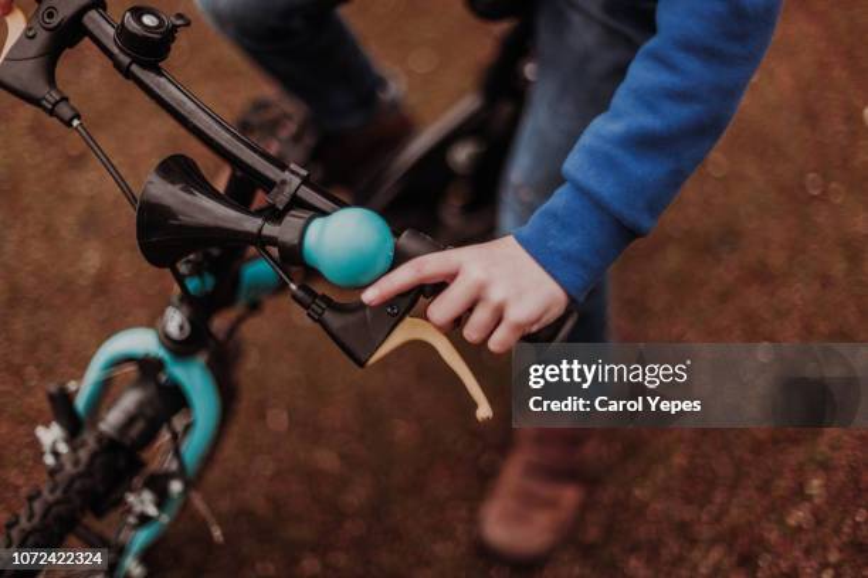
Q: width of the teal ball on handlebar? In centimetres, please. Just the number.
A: 4.9
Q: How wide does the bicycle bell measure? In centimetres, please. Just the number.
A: 4.3
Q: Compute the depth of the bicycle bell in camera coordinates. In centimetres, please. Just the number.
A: 72.7
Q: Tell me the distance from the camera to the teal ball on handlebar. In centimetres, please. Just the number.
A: 68.2
